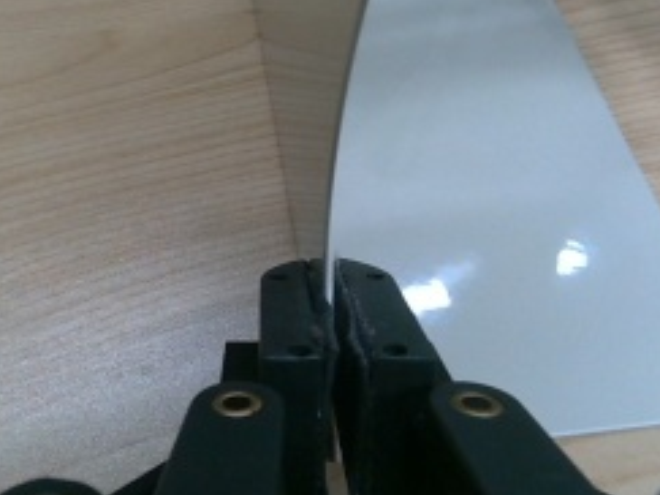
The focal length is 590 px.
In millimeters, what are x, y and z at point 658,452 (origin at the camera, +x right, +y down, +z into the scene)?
(60, 38, 114)

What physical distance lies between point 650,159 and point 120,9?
0.14 metres

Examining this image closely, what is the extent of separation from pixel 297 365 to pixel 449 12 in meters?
0.14

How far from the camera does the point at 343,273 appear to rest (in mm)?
95

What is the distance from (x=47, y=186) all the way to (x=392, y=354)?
0.293ft

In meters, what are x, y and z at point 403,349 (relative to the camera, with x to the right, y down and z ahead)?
(0.009, 0.013, 0.076)

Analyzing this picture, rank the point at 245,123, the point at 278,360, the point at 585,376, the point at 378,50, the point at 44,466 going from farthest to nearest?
the point at 378,50
the point at 245,123
the point at 585,376
the point at 44,466
the point at 278,360

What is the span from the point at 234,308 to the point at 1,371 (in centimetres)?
4.5

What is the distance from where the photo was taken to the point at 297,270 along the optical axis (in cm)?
9.7

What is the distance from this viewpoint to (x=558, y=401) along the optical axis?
116mm

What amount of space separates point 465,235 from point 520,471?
3.12 inches

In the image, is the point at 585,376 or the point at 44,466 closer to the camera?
the point at 44,466

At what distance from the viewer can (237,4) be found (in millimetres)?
164

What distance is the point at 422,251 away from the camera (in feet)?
0.43

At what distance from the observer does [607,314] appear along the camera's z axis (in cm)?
12.9

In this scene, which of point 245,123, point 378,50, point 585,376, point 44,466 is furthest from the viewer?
point 378,50

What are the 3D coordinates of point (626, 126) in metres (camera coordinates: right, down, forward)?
(0.074, -0.030, 0.160)

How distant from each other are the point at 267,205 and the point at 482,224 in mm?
48

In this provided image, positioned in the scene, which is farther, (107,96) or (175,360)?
(107,96)

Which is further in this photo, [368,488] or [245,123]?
[245,123]

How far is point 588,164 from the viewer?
15.1 cm

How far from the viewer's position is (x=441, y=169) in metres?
0.14

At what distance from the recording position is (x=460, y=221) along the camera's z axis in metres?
0.14
